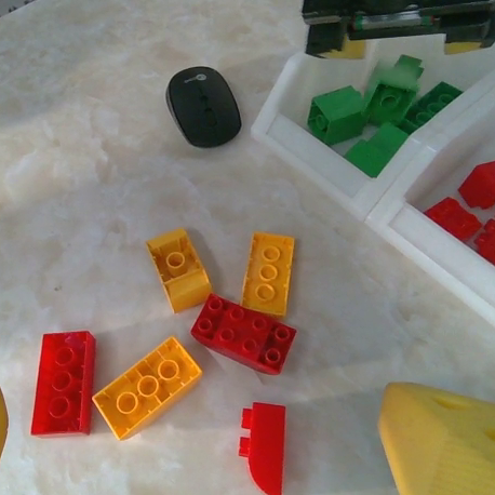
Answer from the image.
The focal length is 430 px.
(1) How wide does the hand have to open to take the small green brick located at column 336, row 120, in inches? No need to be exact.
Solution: Probably around 2 inches.
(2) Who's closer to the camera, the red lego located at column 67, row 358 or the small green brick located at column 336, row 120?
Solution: It looks like the red lego is nearer.
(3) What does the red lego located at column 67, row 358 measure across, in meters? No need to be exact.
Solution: Close to 0.04 meters.
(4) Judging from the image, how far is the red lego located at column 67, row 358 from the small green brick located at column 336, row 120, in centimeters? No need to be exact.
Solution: It comes to 28 centimeters.
